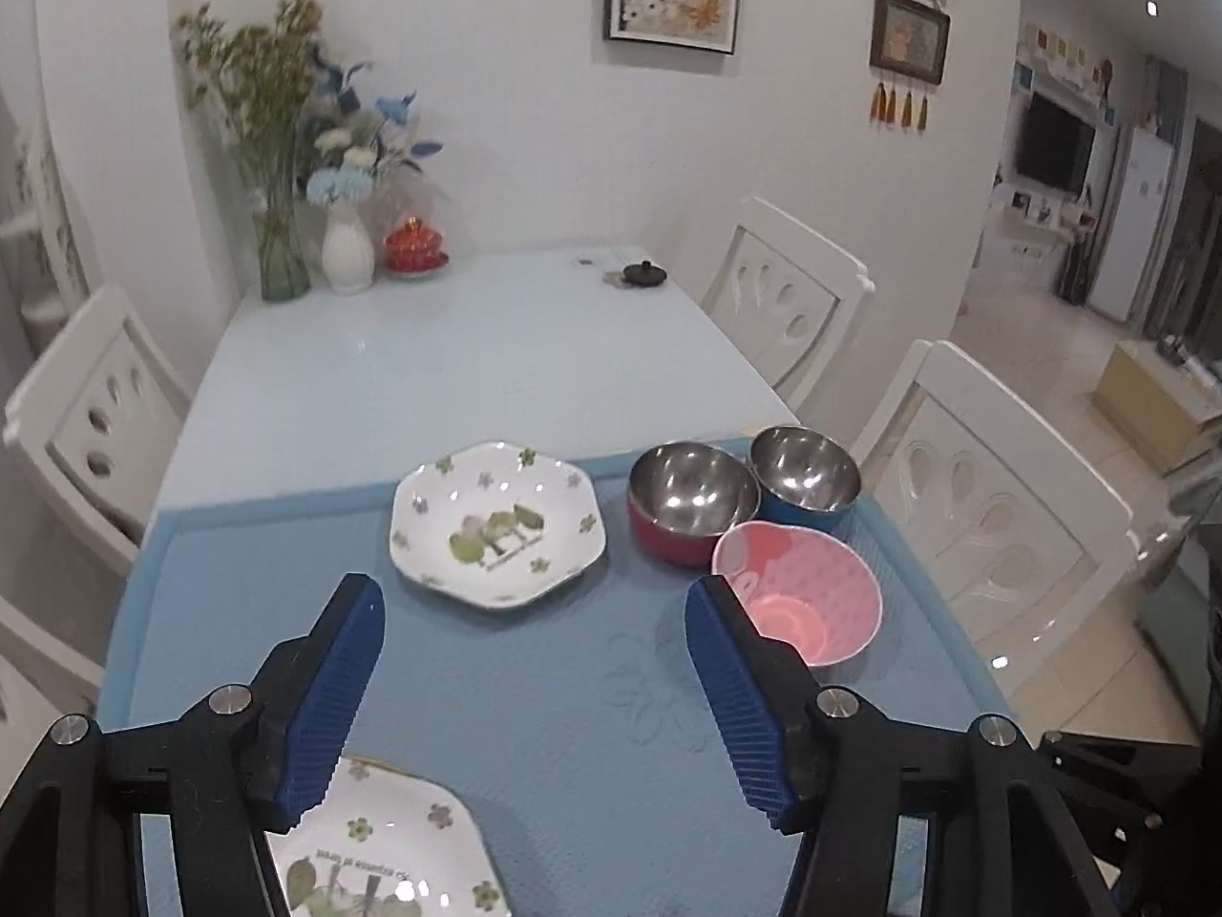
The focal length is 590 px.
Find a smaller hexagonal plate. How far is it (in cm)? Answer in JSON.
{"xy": [495, 522], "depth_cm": 52.8}
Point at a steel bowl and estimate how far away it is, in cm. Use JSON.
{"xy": [691, 491], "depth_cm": 51.8}
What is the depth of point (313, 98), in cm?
79.7
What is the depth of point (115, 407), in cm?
61.3
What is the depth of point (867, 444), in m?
0.627
